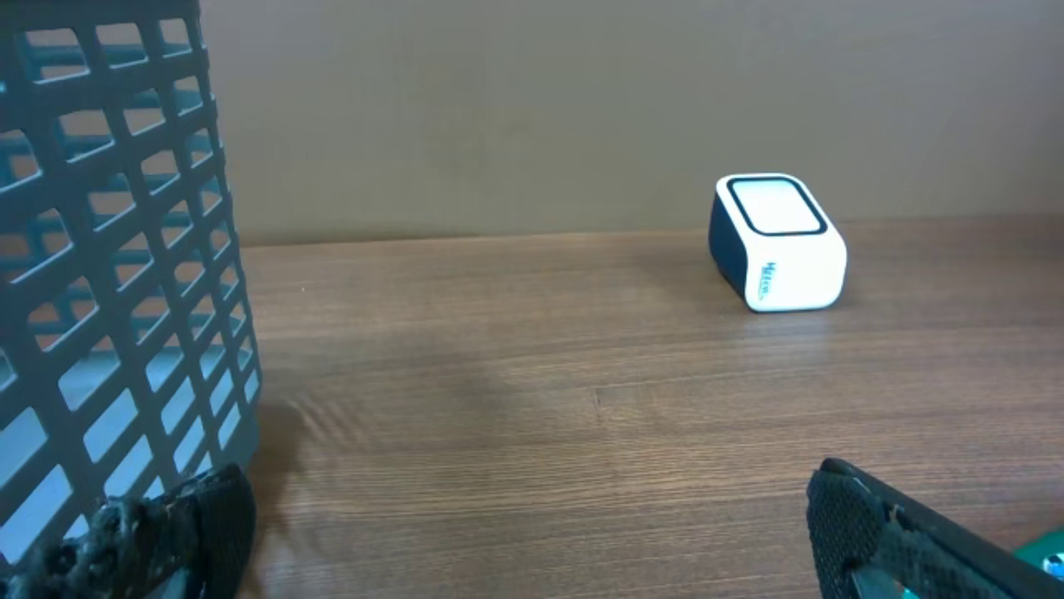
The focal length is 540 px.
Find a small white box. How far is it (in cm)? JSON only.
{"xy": [777, 247], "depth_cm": 45.1}
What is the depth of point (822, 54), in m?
0.556
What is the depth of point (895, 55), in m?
0.562
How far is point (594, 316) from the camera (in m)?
0.471
